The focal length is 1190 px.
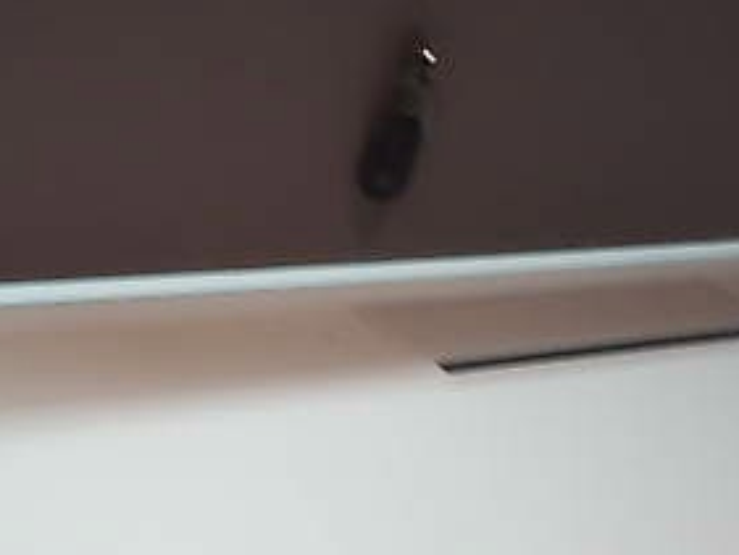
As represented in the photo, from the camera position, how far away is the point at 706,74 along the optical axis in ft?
3.34

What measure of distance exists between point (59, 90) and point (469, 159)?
1.107 ft

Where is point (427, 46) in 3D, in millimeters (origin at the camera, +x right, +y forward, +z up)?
(39, 837, 158)

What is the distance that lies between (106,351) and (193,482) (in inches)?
5.60

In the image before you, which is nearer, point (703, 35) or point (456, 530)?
point (456, 530)

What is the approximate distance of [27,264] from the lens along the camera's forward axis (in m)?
0.74

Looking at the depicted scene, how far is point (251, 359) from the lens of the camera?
0.77 meters

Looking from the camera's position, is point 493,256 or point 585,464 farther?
point 493,256

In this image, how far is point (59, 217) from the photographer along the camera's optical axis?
733mm

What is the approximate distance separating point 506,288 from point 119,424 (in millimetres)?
419

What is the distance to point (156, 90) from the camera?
2.396ft

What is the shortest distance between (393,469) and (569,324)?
0.997 feet

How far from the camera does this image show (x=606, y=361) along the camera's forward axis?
90.2 centimetres

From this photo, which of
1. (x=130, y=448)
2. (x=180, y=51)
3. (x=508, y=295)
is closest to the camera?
(x=130, y=448)

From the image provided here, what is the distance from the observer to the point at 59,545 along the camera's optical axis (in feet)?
1.82

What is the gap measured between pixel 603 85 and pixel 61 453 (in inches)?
21.12

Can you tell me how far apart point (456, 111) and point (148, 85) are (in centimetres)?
25.1

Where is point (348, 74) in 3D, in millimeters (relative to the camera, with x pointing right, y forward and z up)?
(-15, 809, 135)

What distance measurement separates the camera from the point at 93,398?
26.85 inches

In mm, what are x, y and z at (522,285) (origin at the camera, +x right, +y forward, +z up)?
(125, 996, -7)

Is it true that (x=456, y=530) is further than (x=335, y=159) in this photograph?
No

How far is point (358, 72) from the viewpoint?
812 millimetres

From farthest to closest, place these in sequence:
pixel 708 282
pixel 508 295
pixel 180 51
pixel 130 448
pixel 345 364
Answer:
pixel 708 282, pixel 508 295, pixel 345 364, pixel 180 51, pixel 130 448
